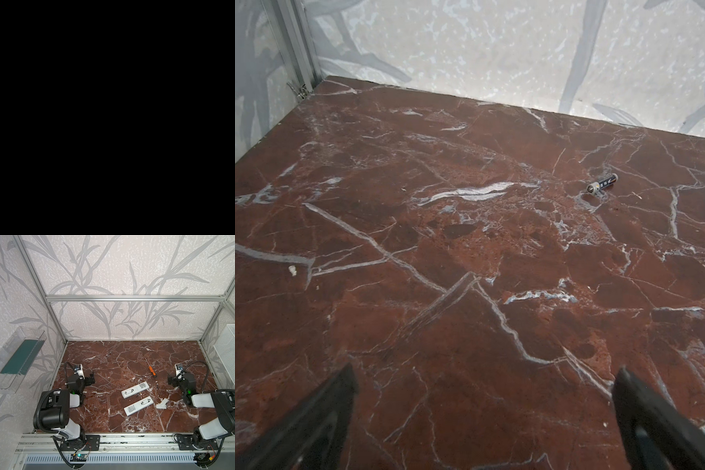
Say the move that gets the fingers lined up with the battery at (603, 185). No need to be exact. Right: 13 cm / up: 1 cm
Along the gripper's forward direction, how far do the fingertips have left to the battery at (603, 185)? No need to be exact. 21 cm
